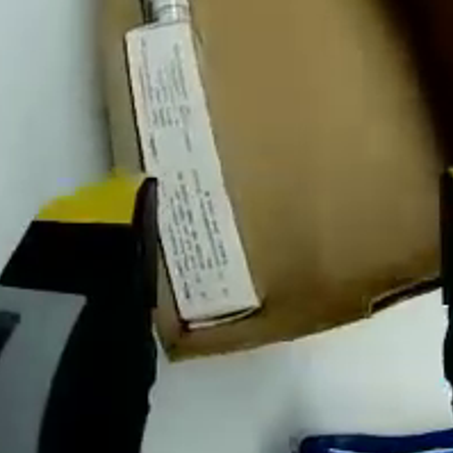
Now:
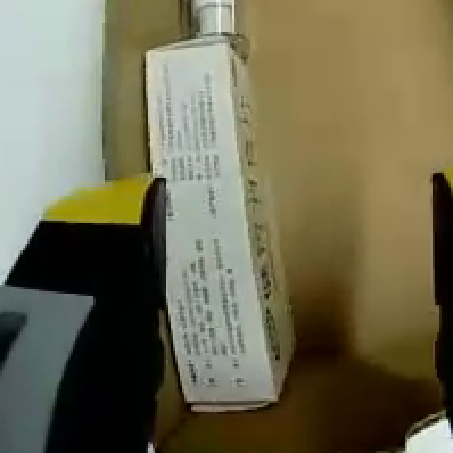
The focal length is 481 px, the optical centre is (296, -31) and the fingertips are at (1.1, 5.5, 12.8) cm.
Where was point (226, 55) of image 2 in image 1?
[189, 34]
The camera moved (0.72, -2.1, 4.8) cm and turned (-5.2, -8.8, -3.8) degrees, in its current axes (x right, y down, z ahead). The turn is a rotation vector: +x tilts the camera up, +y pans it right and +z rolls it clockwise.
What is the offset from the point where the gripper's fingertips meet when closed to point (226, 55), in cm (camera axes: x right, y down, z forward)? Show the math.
In image 1: (189, 34)
Lens distortion: small
Without the rotation = (189, 34) rotated by (5.2, 8.8, 3.8) degrees = (263, -16)
Parallax in y = -16 - 55 = -71 px
Pixels from centre = -16 - (-31) = 15 px
Depth = (focal length · move down - pixels from centre · move ahead) / parallax = (481 · (-2.1) - 15 · 4.8) / (-71) = (-1010.1 - 72) / (-71) = -1082.1 / (-71) = 15.2 cm
Right of the camera = (x - centre x) · depth / focal length = (226 - 296) · 15.2 / 481 = -2.2 cm
Down from the camera = (y - centre y) · depth / focal length = (55 - (-31)) · 15.2 / 481 = 2.7 cm
From the fingertips = (right, down, depth) - fingertips = (-2.2, 2.7, 15.2) - (1.1, 5.5, 12.8) = (-3.3, -2.8, 2.4) cm
Is that point where the fingertips would close? no
